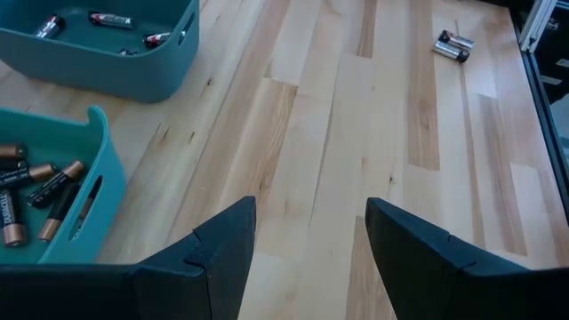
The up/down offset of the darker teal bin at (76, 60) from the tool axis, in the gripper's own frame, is 5.5 cm up.
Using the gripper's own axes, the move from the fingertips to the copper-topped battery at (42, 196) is 21.6 cm left, 5.3 cm down and 11.8 cm forward.
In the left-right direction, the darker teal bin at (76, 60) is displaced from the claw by 20.0 cm left.
